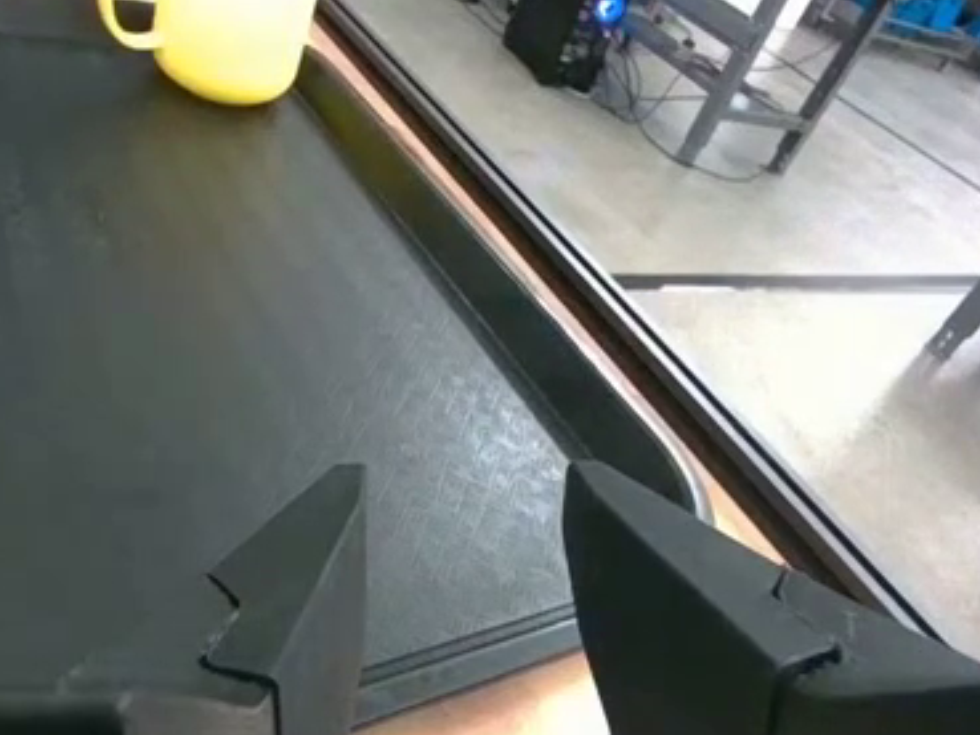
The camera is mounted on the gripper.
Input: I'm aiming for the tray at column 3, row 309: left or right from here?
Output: left
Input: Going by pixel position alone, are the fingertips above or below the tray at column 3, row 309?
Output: below
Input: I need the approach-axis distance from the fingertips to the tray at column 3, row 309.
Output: approximately 0.20 m
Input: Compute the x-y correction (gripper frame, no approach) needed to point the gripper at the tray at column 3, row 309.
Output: left 0.15 m, down 0.03 m
